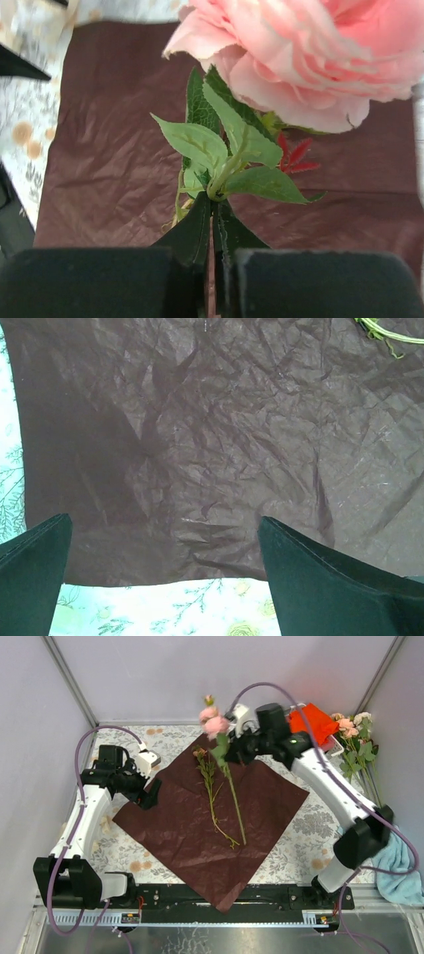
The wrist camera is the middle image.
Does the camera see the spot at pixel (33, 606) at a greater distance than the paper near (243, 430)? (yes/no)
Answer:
No.
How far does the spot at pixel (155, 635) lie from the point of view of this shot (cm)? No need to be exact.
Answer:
33
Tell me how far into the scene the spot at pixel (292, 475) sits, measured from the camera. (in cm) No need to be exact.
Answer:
31
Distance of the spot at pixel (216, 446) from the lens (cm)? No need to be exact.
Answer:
30
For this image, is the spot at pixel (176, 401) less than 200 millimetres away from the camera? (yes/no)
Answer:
No.
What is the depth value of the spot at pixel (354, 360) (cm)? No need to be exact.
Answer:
30
